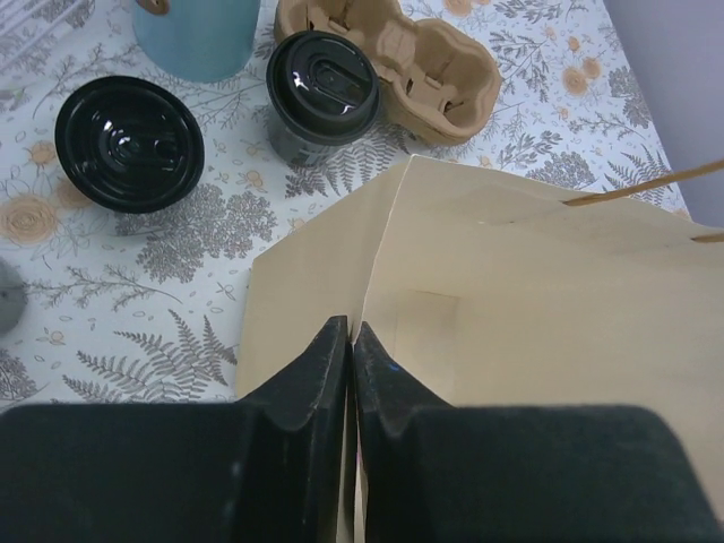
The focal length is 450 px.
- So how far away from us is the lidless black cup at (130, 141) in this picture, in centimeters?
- 30.5 centimeters
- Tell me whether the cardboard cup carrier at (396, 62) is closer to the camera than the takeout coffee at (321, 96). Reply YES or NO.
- NO
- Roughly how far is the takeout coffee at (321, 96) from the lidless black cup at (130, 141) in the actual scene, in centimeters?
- 13.7 centimeters
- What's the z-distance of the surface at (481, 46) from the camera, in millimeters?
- 427 millimeters
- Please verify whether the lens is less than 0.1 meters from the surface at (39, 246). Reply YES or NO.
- NO
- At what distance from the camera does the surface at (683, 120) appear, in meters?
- 0.607 meters
